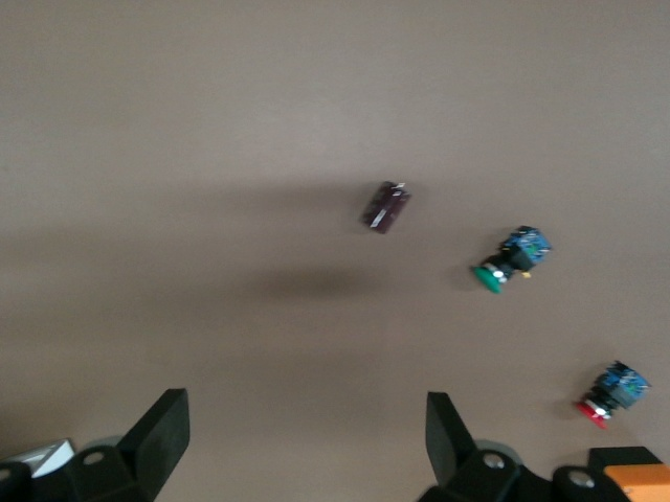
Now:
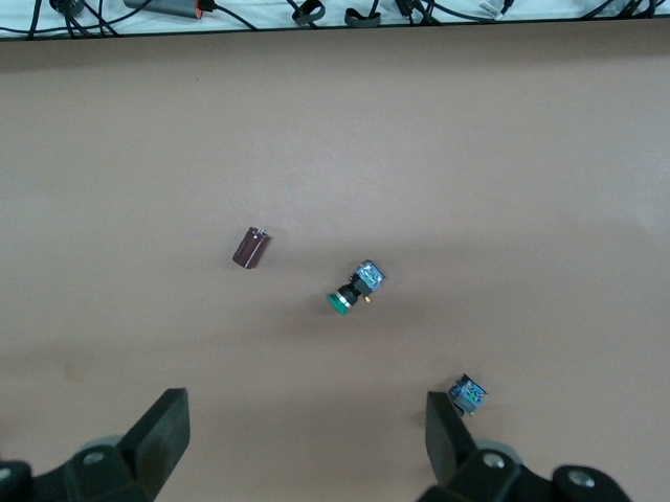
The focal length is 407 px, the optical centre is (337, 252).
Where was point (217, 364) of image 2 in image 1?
[330, 345]
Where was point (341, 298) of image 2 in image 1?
[497, 273]
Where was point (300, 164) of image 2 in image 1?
[452, 101]
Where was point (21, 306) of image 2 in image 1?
[92, 273]
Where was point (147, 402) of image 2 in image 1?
[245, 387]
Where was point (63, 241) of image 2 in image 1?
[143, 192]
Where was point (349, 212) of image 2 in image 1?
[506, 166]
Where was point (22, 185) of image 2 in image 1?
[89, 118]
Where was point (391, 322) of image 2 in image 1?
[540, 300]
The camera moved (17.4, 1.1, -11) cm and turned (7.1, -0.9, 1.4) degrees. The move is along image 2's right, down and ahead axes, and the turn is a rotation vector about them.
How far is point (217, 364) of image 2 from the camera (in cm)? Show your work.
Match in image 1: (330, 345)
Lens distortion: small
Corrected for the turn = (330, 345) rotated by (-7.1, 0.9, -1.4) degrees = (339, 400)
Parallax in x = 339 - 217 = 122 px
Pixels from centre = 339 - 337 = 2 px
Depth = (focal length * move right - pixels from centre * move ahead) / parallax = (407 * 17.4 - 2 * (-11)) / 122 = (7081.8 - (-22)) / 122 = 7103.8 / 122 = 58.2 cm
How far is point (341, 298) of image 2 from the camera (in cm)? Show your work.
Match in image 1: (497, 273)
Lens distortion: small
Corrected for the turn = (497, 273) rotated by (-7.1, 0.9, -1.4) degrees = (508, 320)
Parallax in x = 508 - 341 = 167 px
Pixels from centre = 508 - 337 = 171 px
Depth = (focal length * move right - pixels from centre * move ahead) / parallax = (407 * 17.4 - 171 * (-11)) / 167 = (7081.8 - (-1881)) / 167 = 8962.8 / 167 = 53.7 cm
